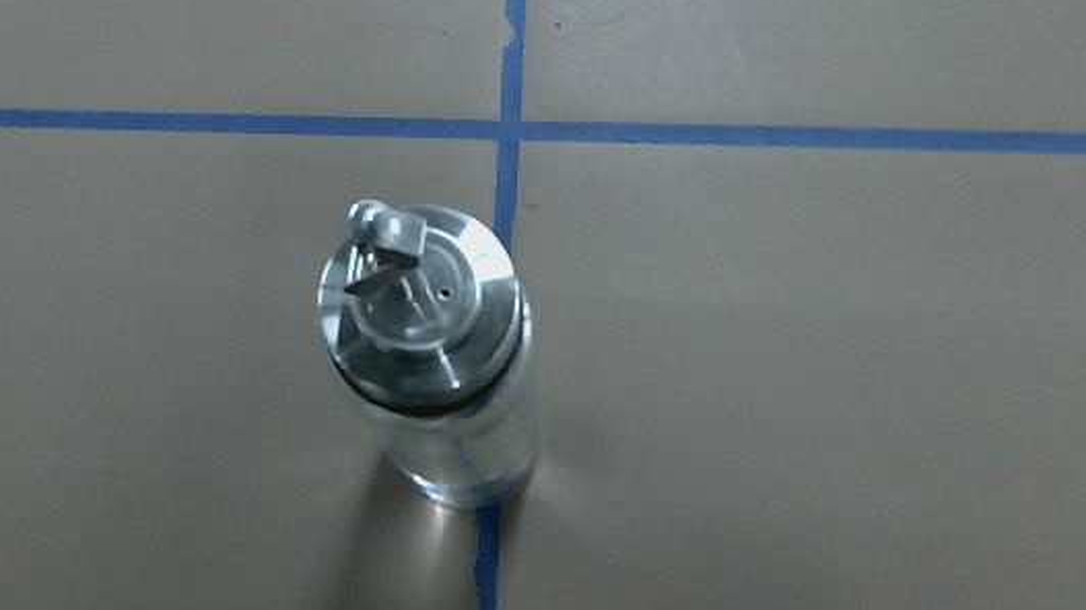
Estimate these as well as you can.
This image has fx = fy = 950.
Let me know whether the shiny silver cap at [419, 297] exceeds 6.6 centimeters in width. no
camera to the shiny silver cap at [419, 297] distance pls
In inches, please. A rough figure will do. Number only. 9
